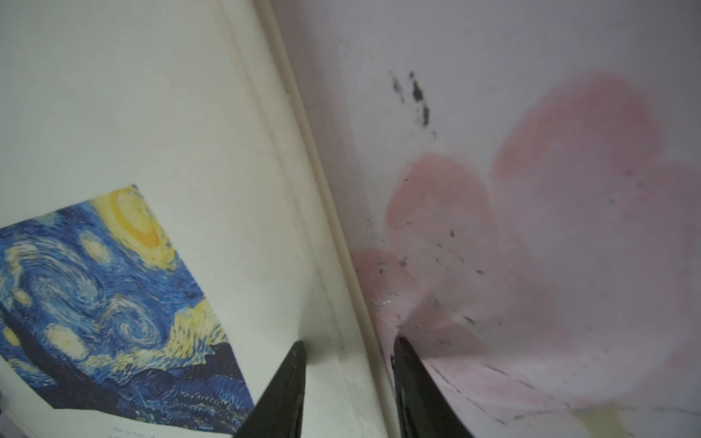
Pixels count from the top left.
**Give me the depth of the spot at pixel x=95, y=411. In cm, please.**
17.8

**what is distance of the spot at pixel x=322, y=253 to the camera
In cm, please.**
8.4

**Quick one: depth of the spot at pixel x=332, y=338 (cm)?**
9.6

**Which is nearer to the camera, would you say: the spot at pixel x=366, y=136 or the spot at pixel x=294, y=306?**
spot at pixel x=366, y=136

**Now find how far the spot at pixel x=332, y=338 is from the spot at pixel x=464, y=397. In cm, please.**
5.6

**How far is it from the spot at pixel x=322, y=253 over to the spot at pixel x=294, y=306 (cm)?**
2.7

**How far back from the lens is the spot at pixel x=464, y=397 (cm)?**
9.6

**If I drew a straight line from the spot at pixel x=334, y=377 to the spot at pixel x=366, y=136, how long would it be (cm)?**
9.2

